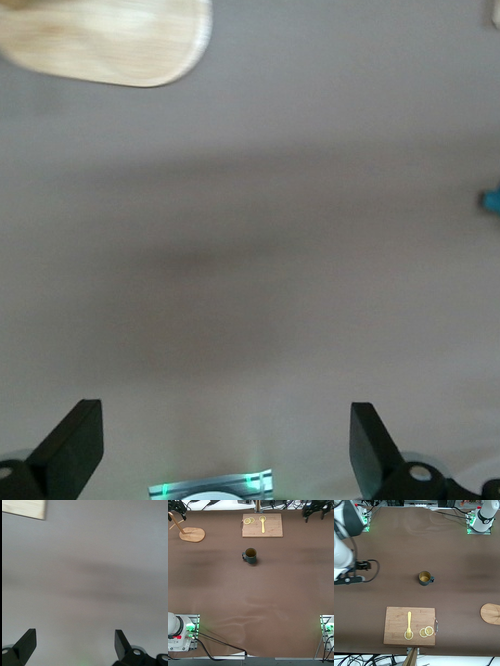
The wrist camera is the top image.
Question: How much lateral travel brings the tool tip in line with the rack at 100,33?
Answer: 5.7 in left

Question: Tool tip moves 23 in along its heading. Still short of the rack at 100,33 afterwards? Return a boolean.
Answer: false

